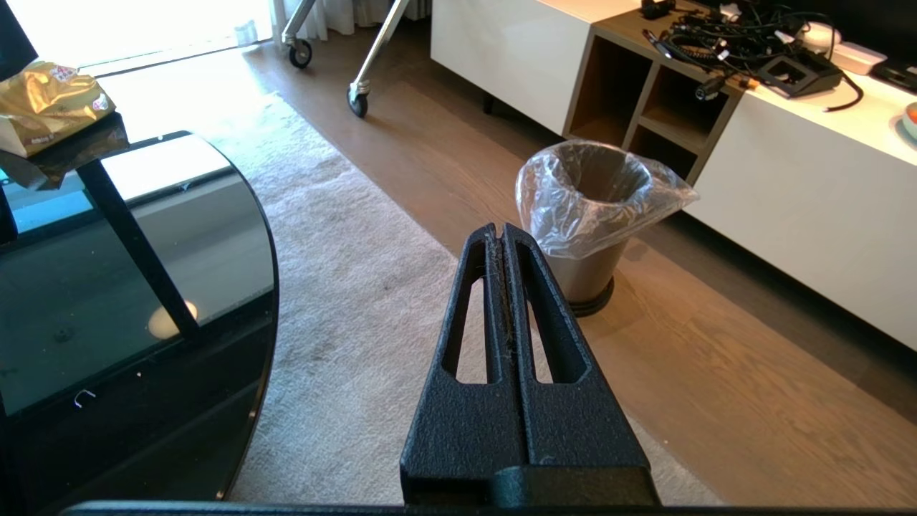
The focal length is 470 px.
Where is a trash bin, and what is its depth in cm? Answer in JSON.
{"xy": [574, 217], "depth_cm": 79.5}
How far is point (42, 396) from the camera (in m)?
0.345
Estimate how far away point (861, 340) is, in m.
1.025
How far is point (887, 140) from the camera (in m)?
0.790
